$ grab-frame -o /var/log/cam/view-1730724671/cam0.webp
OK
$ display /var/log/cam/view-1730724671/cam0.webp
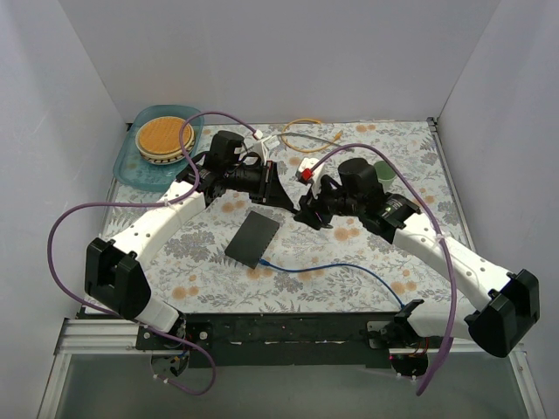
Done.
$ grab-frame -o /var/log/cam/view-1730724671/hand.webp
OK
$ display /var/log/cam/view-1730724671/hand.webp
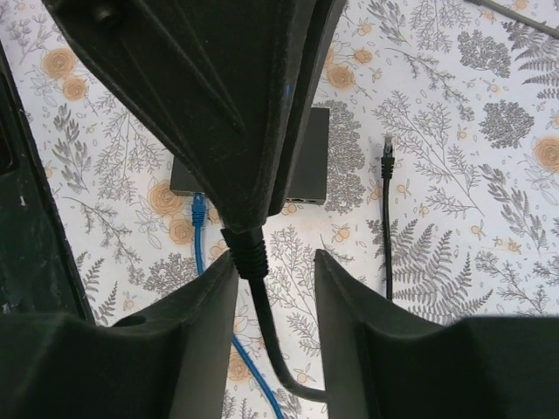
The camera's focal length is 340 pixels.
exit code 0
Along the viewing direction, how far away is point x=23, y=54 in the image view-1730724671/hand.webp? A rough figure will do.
0.40 m
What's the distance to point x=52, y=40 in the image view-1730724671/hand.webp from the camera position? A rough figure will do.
0.41 m
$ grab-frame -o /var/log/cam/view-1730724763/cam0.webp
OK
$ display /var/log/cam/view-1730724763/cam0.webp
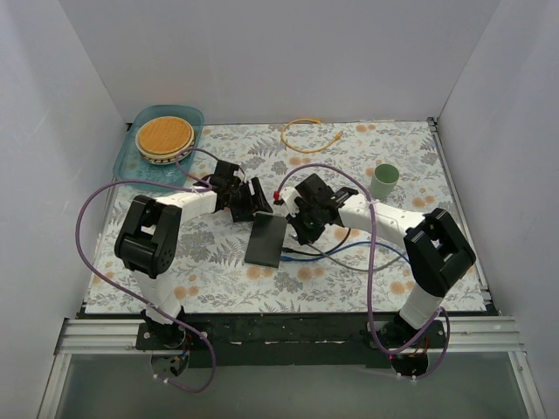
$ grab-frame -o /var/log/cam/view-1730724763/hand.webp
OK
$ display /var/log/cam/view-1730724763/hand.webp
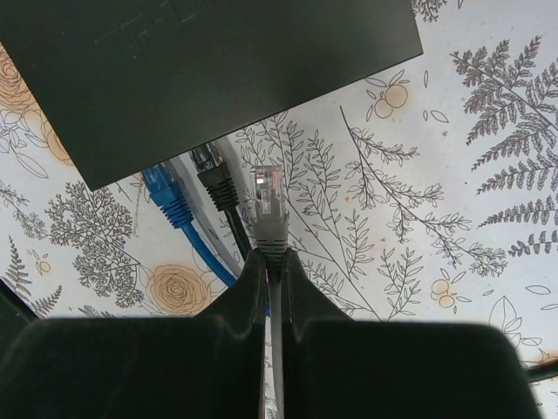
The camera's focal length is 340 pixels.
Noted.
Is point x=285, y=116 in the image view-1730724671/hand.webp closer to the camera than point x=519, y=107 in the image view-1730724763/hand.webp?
yep
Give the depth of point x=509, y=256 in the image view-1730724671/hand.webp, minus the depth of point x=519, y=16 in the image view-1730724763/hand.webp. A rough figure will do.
0.22 m
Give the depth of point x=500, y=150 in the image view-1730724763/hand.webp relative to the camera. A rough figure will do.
0.16 m
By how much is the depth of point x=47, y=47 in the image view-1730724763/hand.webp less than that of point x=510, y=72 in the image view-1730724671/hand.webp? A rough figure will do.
0.25 m
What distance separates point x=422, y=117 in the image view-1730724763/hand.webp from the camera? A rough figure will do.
0.16 m
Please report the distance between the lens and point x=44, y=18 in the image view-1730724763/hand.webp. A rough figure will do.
0.14 m
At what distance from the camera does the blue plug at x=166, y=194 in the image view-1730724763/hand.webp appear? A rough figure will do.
0.17 m
